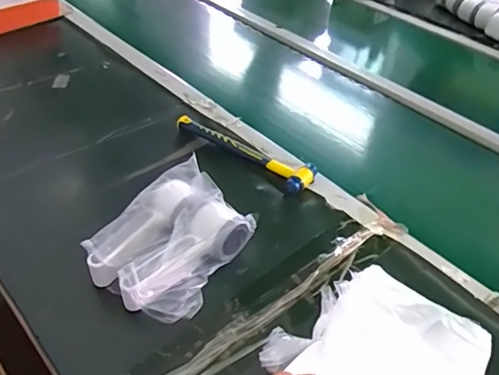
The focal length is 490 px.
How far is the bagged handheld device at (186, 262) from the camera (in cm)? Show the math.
Edges: (128, 310), (234, 210)
Real size across the view ~ 17.0 cm
Apparent size = sqrt((234 - 128)**2 + (310 - 210)**2) = 146 px
Depth = focal length * real size / apparent size = 490 * 17.0 / 146 = 57.1 cm
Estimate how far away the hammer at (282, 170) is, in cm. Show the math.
Edges: (177, 128), (313, 182)
Real size across the view ~ 22.5 cm
Apparent size = sqrt((313 - 177)**2 + (182 - 128)**2) = 146 px
Depth = focal length * real size / apparent size = 490 * 22.5 / 146 = 75.5 cm
